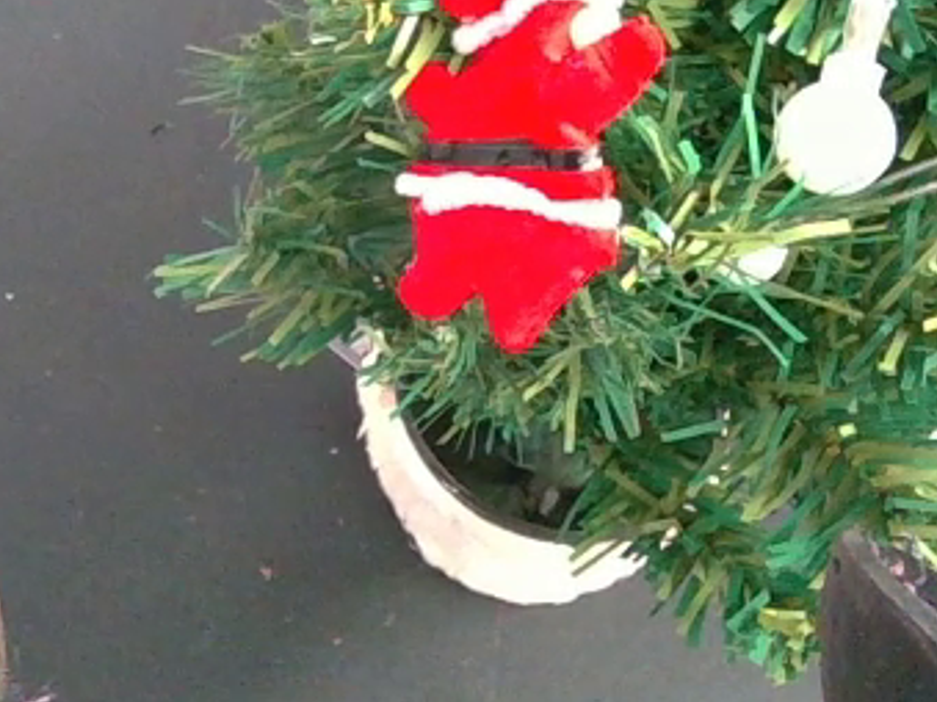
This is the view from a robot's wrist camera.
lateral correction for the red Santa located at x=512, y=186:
right
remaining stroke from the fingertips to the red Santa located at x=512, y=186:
6.2 centimetres
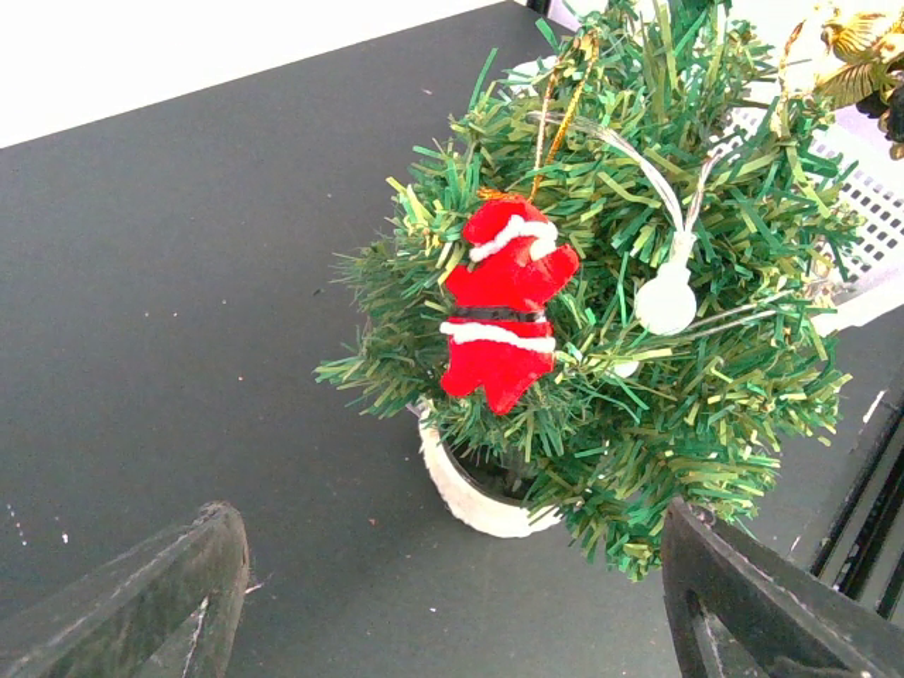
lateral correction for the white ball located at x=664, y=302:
right
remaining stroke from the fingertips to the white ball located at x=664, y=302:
6.0 centimetres
